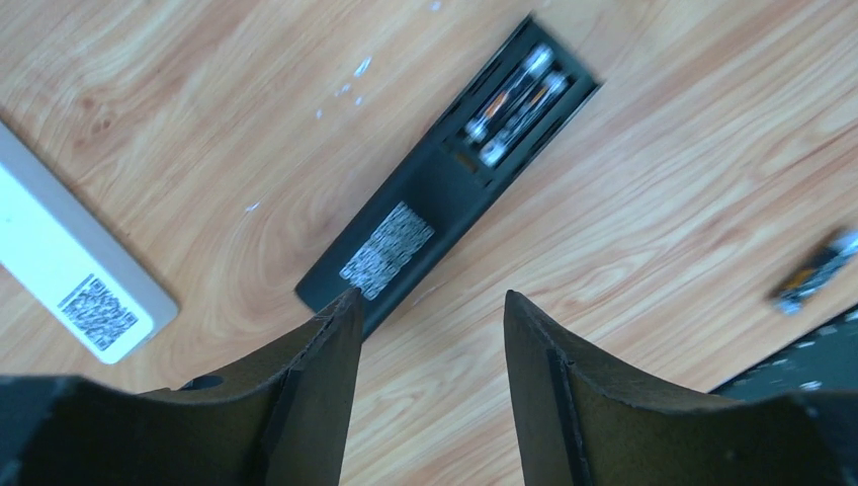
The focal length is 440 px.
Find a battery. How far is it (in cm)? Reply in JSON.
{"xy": [522, 80], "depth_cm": 16.9}
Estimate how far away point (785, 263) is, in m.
0.187
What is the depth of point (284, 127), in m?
0.189
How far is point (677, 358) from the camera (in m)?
0.200
